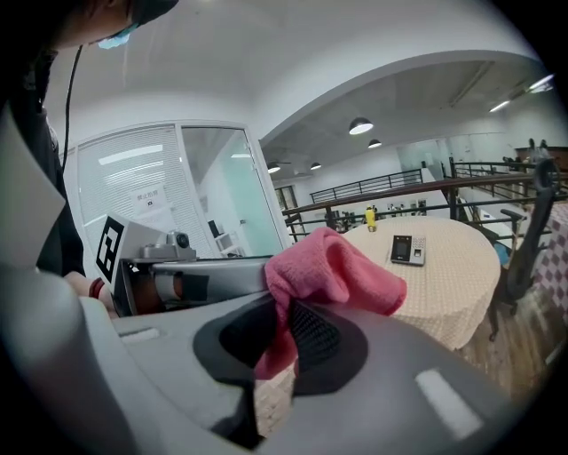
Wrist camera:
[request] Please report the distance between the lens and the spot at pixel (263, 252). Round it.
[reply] 108 inches.
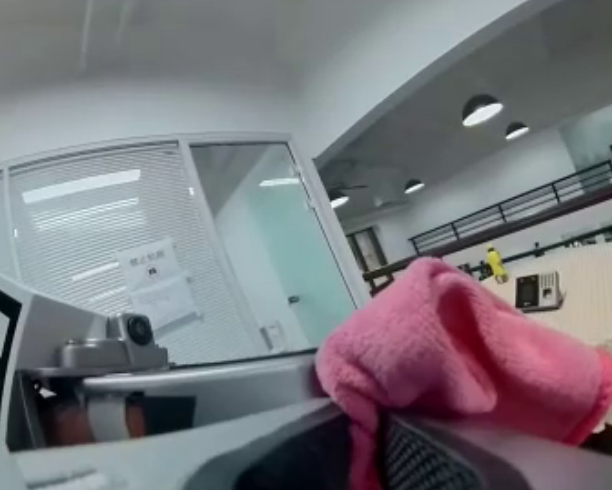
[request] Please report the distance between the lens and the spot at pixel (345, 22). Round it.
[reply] 90 inches.
